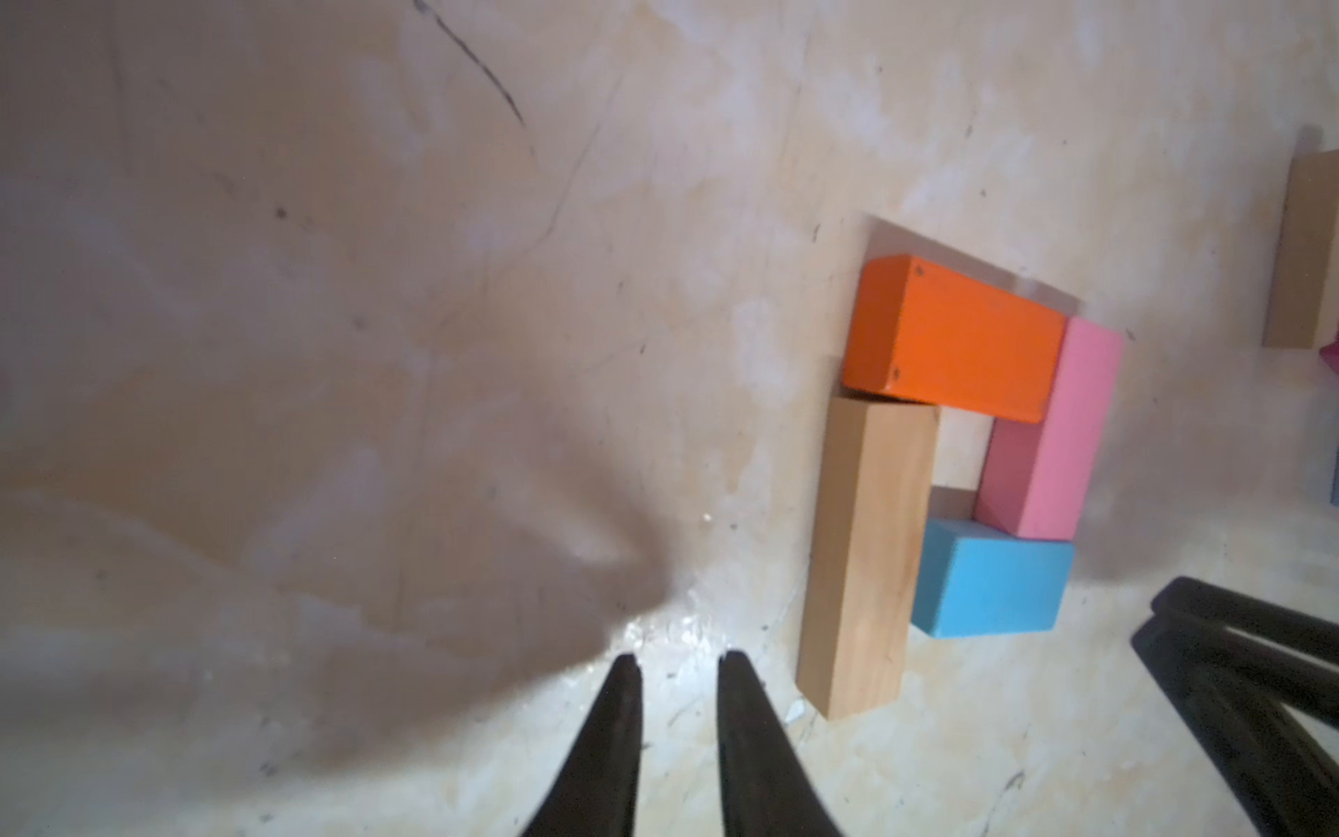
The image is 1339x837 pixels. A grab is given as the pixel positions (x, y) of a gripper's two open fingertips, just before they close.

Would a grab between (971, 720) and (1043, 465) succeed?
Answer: No

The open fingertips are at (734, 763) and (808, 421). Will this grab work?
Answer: No

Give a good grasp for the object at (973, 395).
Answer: [[917, 692], [964, 440]]

